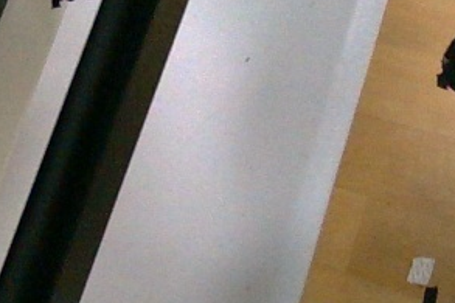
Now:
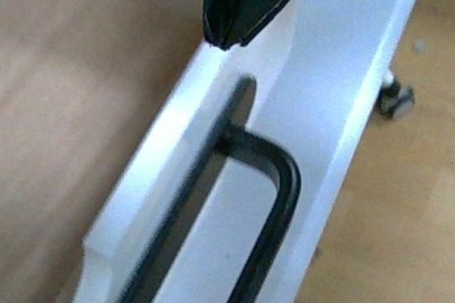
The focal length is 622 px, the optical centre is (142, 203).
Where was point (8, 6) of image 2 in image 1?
out of view
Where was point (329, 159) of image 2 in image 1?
out of view
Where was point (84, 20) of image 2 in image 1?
out of view
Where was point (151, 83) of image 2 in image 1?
out of view
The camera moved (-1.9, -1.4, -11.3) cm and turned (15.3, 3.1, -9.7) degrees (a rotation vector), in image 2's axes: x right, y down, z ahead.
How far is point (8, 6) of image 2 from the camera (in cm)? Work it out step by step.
Same point in image 1: out of view, so can't triangulate
Estimated depth ≈ 29.9 cm
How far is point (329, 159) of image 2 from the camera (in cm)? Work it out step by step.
Same point in image 1: out of view, so can't triangulate
Estimated depth ≈ 37.9 cm
